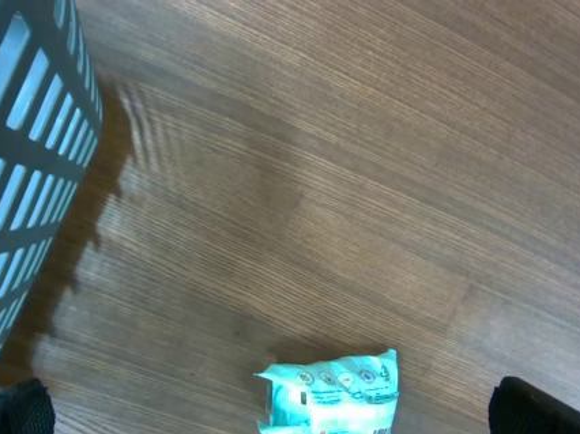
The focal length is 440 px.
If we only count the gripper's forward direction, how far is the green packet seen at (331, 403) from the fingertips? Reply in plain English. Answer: Along the gripper's pointing direction, the green packet seen at (331, 403) lies ahead of the fingertips by 16.3 centimeters.
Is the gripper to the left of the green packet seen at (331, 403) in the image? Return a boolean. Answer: true
